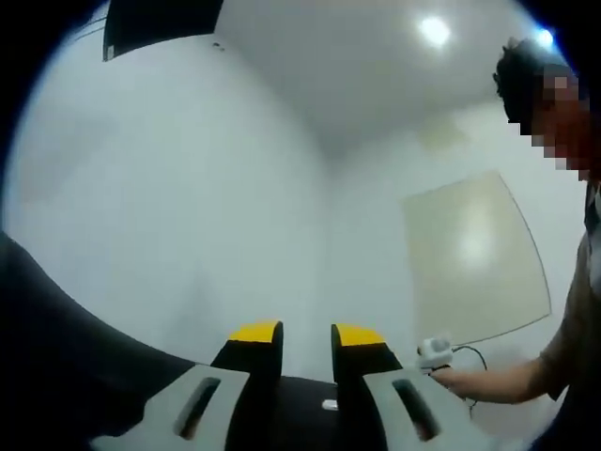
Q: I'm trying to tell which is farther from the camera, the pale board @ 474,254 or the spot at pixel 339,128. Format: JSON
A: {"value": "spot at pixel 339,128"}
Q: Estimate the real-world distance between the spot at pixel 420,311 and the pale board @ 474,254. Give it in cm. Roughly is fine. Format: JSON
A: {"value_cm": 32}
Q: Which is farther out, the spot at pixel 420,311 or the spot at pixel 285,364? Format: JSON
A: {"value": "spot at pixel 285,364"}
